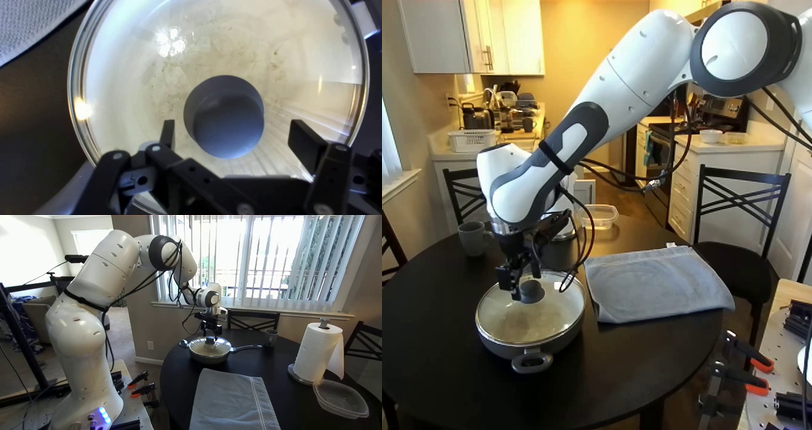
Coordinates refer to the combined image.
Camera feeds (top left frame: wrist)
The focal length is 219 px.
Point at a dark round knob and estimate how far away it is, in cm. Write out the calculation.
Position in the image: (229, 128)
Endpoints: (223, 75), (223, 158)
Apparent span = 158 - 75 = 83 px
Actual span: about 6.1 cm
Distance from the camera = focal length * actual span / apparent span = 219 * 6.1 / 83 = 16.1 cm
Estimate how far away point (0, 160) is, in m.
0.300
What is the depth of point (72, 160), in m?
0.296
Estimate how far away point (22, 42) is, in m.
0.254
